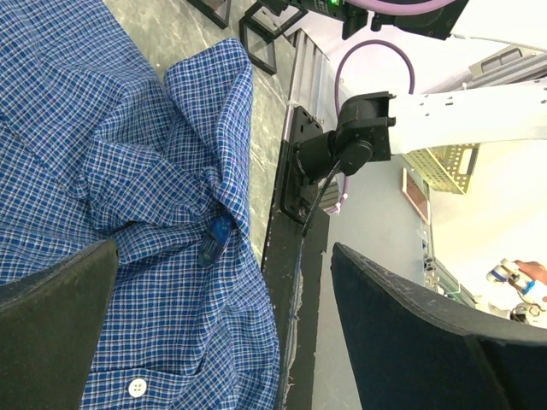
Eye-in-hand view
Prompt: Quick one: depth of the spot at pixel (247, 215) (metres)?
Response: 0.256 metres

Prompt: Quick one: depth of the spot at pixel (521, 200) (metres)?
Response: 1.622 metres

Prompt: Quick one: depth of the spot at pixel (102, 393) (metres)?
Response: 0.241 metres

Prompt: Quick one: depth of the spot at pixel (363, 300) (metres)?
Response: 0.113 metres

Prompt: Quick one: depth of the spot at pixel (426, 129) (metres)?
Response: 0.455 metres

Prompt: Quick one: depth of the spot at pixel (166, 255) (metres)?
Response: 0.295 metres

